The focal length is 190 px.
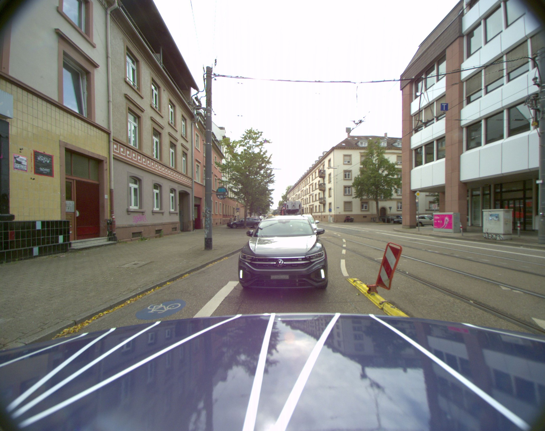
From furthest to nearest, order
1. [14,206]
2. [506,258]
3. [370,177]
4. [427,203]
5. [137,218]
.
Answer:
[427,203] → [370,177] → [137,218] → [506,258] → [14,206]

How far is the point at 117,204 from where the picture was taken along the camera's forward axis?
920 centimetres

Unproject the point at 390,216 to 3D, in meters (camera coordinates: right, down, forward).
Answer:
(20.62, -0.27, 33.85)

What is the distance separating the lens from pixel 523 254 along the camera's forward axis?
7839mm

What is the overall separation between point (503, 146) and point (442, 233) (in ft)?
21.3

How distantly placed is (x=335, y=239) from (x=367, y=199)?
30489 mm

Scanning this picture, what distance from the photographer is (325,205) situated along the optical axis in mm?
46118

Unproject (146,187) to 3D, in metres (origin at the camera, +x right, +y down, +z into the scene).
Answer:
(-7.59, -1.79, 11.44)

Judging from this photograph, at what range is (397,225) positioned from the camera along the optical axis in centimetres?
2937

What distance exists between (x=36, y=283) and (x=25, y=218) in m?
2.78

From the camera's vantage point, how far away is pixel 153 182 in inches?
481

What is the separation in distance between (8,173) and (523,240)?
22007 millimetres

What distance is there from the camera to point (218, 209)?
28514 millimetres

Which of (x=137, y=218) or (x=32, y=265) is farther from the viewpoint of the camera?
(x=137, y=218)

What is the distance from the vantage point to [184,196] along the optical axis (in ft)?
59.6

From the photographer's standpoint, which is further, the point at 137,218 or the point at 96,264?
the point at 137,218

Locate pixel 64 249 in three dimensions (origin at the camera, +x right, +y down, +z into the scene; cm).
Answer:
(-721, 109, 661)

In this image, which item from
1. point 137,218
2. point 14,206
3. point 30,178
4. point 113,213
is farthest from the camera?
point 137,218

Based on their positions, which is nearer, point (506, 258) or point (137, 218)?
point (506, 258)

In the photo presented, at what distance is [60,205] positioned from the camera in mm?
6656

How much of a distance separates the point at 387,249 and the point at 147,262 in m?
10.00

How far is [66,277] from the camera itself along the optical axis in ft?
15.9

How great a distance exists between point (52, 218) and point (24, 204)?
2.79ft
